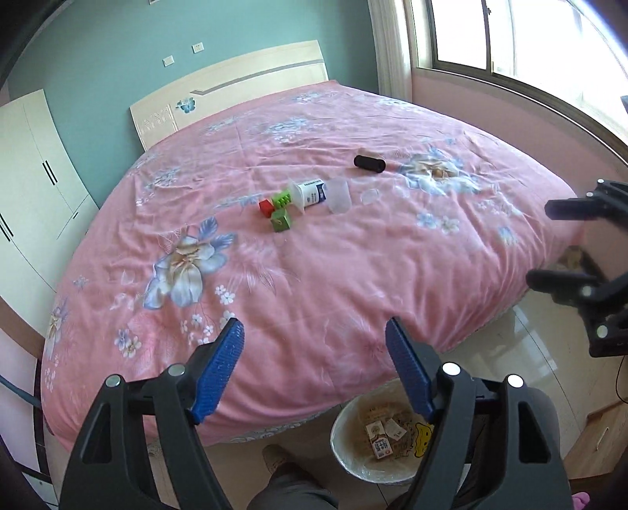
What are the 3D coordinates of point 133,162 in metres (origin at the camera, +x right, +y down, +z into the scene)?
(-1.803, -0.967, 1.701)

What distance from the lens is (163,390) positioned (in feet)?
0.199

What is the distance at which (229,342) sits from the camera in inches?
3.89

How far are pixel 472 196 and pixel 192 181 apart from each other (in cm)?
84.7

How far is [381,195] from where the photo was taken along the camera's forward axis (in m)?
0.467

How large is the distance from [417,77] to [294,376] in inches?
89.34

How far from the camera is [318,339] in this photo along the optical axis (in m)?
0.304

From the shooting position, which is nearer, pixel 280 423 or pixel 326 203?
pixel 280 423

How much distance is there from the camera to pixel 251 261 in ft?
1.335

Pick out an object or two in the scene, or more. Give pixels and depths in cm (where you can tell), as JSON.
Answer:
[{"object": "white round bin", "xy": [345, 443]}, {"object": "pink floral bed", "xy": [314, 275], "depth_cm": 36.0}, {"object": "black cylinder", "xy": [369, 163], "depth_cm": 54.3}, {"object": "white carton", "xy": [310, 193], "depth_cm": 46.8}, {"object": "clear plastic cup", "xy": [340, 195]}]

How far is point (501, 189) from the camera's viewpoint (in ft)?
1.432

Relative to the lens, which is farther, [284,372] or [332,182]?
[332,182]

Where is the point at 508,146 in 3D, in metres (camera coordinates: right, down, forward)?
(0.670, -0.398, 0.567)

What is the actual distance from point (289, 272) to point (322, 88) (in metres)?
1.815

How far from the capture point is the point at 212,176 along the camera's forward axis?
70.8 centimetres

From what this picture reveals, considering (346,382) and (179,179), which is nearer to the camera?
(346,382)

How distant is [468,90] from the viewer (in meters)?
1.109

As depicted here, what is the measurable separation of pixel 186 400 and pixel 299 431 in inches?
30.78
